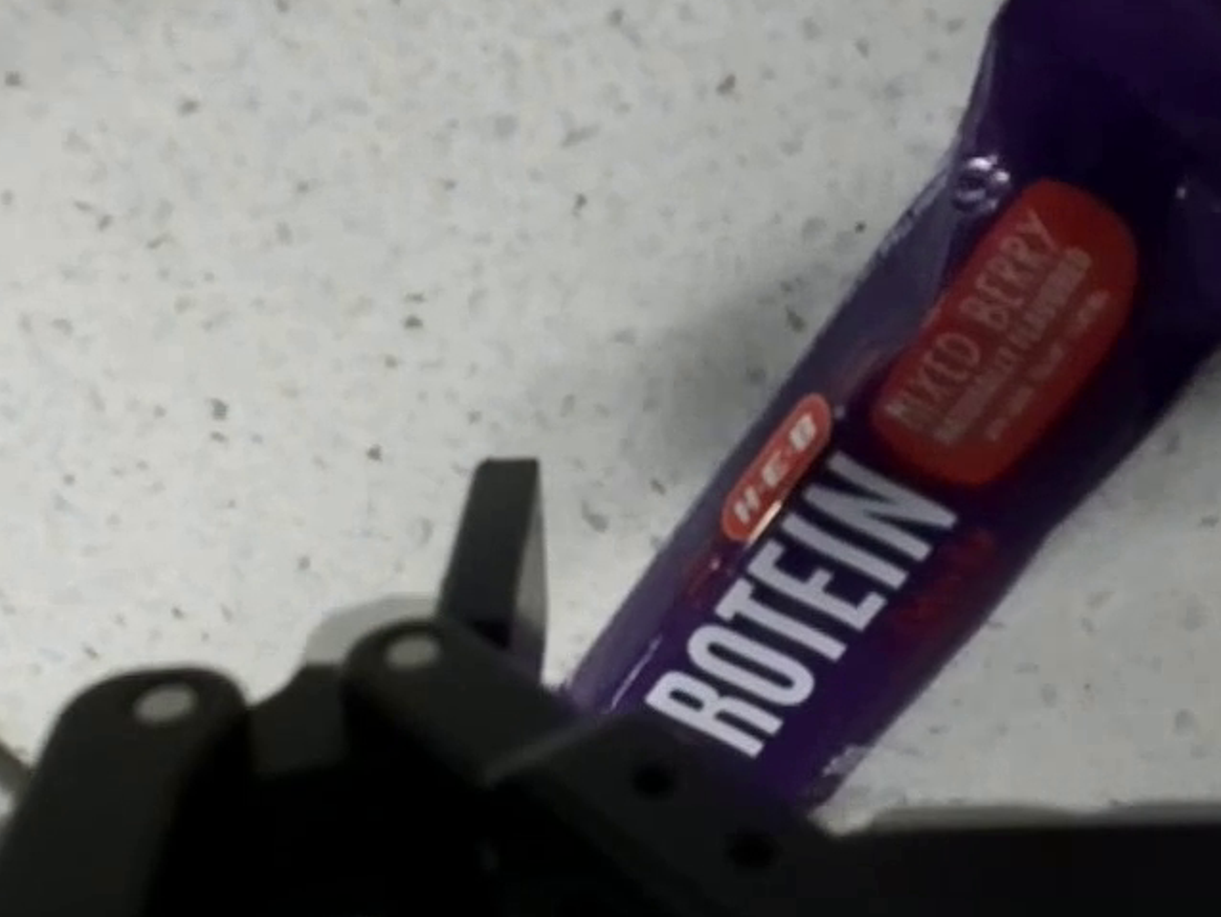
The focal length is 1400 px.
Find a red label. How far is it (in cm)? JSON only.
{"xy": [988, 378], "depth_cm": 15.5}
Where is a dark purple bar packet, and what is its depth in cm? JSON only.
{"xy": [1191, 129], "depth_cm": 14.4}
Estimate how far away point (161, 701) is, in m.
0.11
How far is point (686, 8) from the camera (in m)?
0.16
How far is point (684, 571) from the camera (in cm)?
17.9
